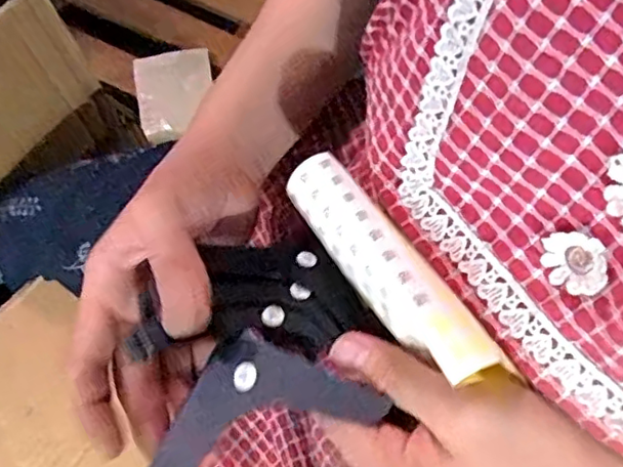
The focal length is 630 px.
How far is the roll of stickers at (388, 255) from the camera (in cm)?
26.1
